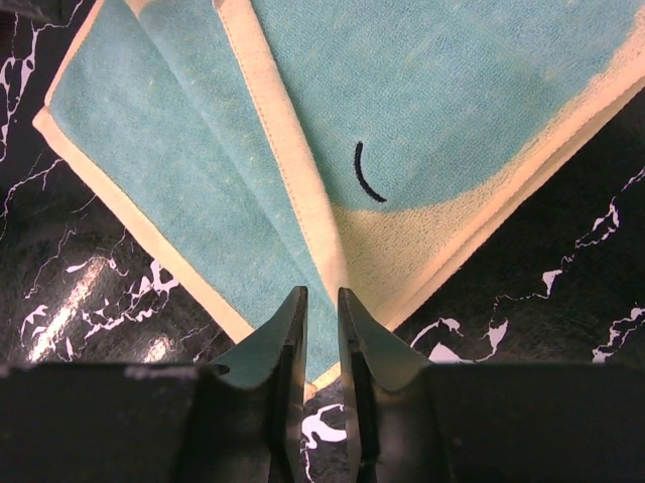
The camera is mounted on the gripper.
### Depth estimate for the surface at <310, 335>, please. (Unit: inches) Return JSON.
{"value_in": 8.0}

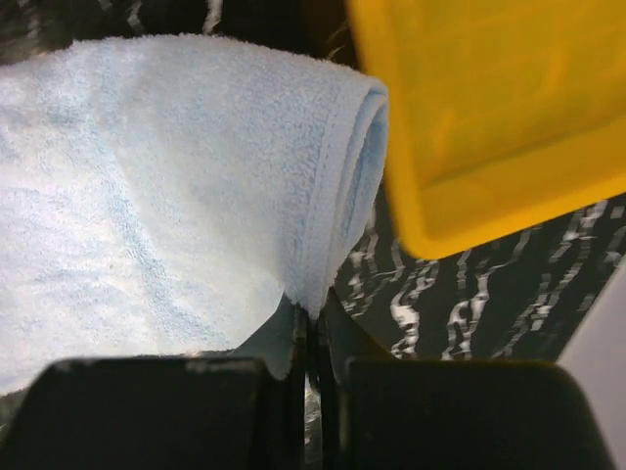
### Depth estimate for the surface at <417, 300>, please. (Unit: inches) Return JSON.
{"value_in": 11.6}

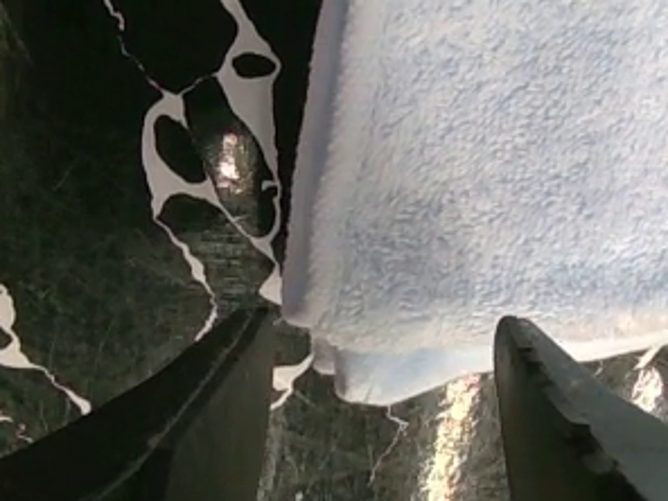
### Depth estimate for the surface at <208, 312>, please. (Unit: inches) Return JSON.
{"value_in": 6.9}

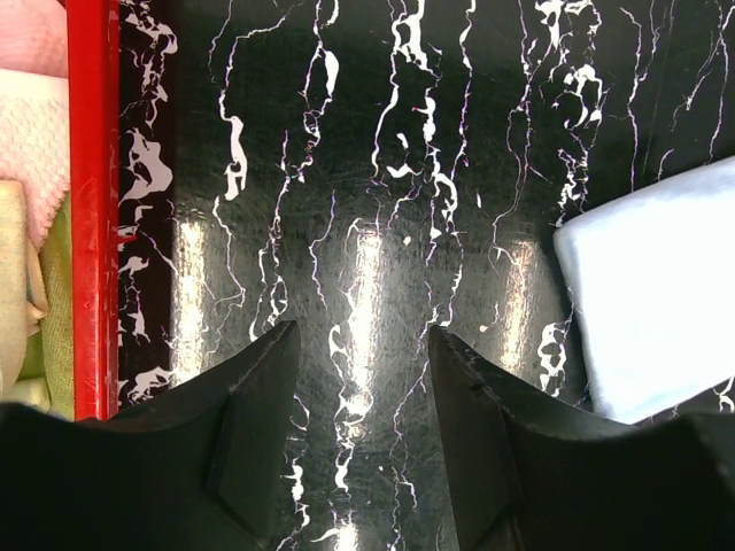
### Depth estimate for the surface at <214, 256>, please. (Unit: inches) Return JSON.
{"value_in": 11.6}

